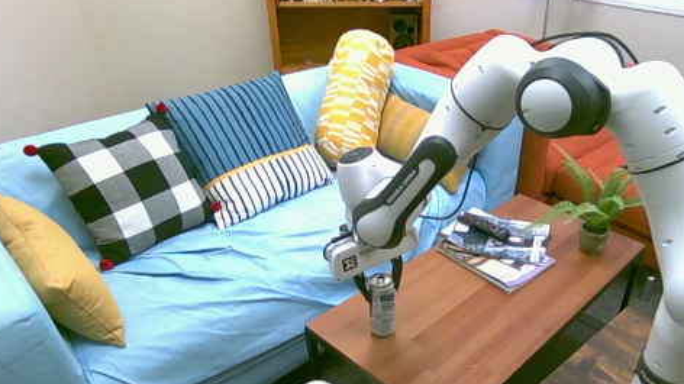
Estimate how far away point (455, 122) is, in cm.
87.3
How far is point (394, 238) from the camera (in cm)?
98.8
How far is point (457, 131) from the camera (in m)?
0.876
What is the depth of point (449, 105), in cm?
87.4
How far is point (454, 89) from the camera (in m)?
0.872
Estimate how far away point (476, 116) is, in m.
0.856
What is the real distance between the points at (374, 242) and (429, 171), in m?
0.173
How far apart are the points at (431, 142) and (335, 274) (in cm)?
39.5
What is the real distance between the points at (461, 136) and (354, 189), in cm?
26.6
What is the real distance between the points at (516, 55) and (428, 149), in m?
0.187
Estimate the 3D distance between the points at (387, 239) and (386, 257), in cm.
21.7
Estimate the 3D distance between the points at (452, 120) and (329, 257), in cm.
41.2
